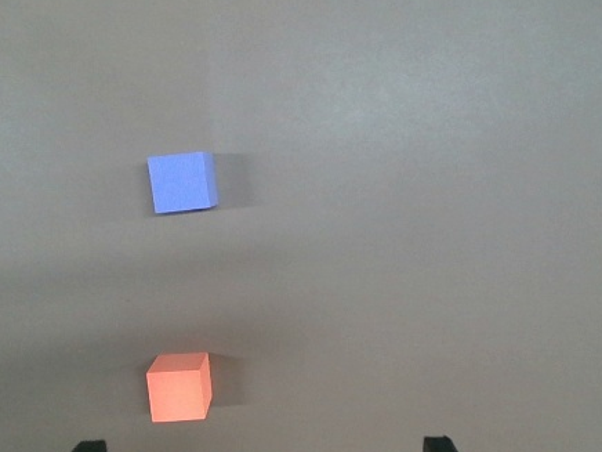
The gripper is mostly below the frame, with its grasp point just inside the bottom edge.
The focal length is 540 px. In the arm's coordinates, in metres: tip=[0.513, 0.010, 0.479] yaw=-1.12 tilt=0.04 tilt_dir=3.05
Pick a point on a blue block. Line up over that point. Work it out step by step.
Blue block: pixel (182, 177)
Spot straight below the gripper: (297, 241)
Gap right in the image ≈ -0.120 m
Gap up in the image ≈ 0.077 m
Image right, in the arm's axes = (cos(yaw), sin(yaw)) = (cos(-1.12), sin(-1.12)) = (0.436, -0.900)
Image up, in the arm's axes = (-sin(yaw), cos(yaw)) = (0.900, 0.436)
Move = gap right × image right + gap up × image up = -0.120 × (0.436, -0.900) + 0.077 × (0.900, 0.436) = (0.017, 0.142) m
Target = tip + move = (0.513, 0.010) + (0.017, 0.142) = (0.530, 0.152) m
Distance to move = √(0.017² + 0.142²) = 0.143 m
Lined up already (within 0.02 m)? 0.143 ≥ 0.02, so no
